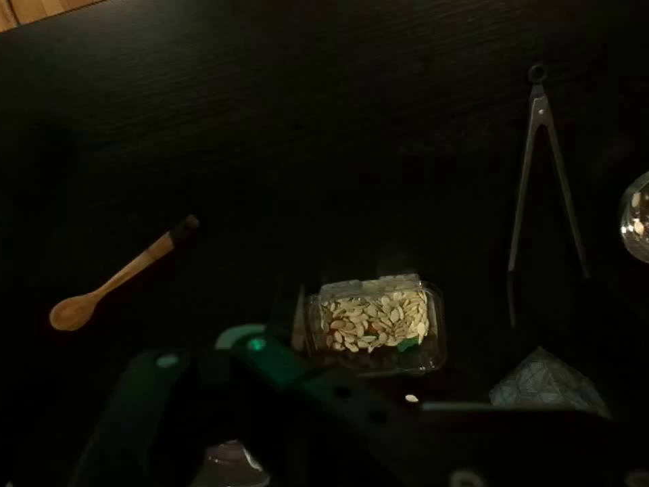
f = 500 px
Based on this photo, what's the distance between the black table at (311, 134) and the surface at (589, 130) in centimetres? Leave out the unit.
32.5
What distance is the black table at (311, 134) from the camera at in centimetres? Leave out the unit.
59.9
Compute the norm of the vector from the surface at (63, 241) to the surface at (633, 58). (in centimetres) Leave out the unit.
74.0
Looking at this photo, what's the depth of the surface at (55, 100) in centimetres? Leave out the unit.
60.8
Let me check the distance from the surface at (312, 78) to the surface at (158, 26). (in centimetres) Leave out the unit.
18.0
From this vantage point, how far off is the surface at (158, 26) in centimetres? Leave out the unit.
56.2
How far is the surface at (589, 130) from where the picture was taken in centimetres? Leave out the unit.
56.7
